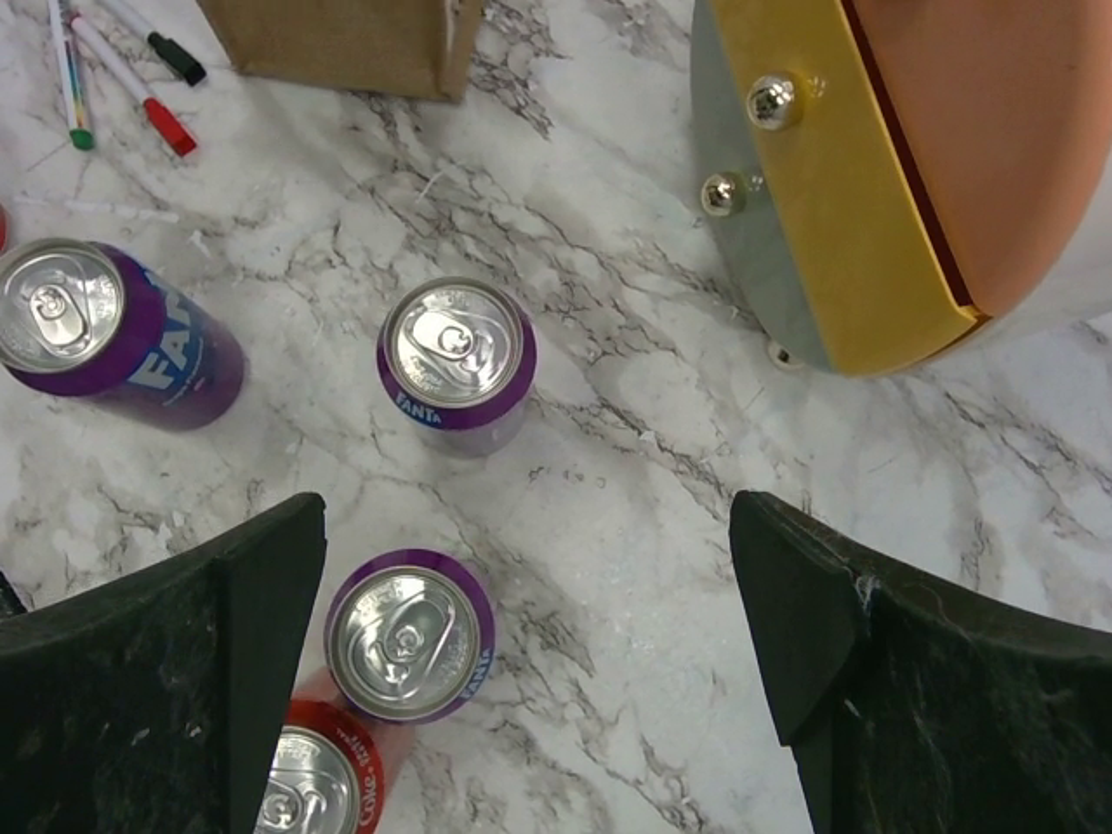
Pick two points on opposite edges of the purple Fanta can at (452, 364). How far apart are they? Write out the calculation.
Physical span ≈ 6.2 cm
Opposite edges: (377, 346), (530, 383)
Apparent span = √((530 - 377)² + (383 - 346)²) = 157 px
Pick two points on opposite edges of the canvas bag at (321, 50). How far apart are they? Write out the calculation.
Physical span ≈ 13.9 cm
Opposite edges: (226, 50), (473, 50)
Apparent span = 473 - 226 = 247 px
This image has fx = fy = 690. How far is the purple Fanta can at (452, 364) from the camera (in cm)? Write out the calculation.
Distance = focal length · physical span / apparent span = 690 · 6.2 / 157 = 27.2 cm
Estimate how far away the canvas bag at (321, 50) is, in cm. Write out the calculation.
Distance = focal length · physical span / apparent span = 690 · 13.9 / 247 = 38.8 cm
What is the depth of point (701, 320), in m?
0.397
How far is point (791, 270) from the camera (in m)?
0.314
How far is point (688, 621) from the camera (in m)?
0.366
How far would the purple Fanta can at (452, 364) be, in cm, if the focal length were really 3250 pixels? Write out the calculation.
Distance = focal length · physical span / apparent span = 3250 · 6.2 / 157 = 128.3 cm
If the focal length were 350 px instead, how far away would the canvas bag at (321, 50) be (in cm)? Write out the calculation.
Distance = focal length · physical span / apparent span = 350 · 13.9 / 247 = 19.7 cm
